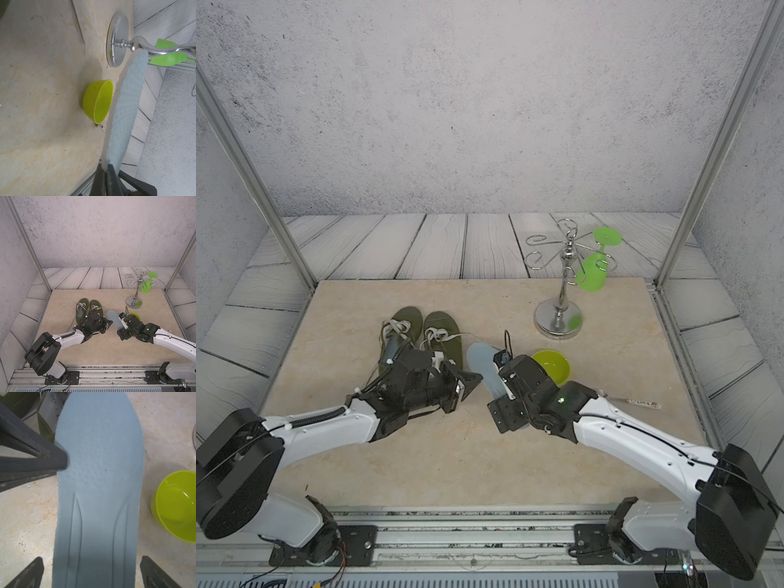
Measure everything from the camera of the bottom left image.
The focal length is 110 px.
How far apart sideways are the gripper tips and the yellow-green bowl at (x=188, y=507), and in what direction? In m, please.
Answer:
right: 0.189 metres
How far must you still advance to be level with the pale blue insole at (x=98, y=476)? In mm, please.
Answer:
26 millimetres
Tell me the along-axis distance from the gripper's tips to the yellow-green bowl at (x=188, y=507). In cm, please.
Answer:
12.5 centimetres
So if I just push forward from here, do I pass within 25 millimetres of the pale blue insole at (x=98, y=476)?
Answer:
no
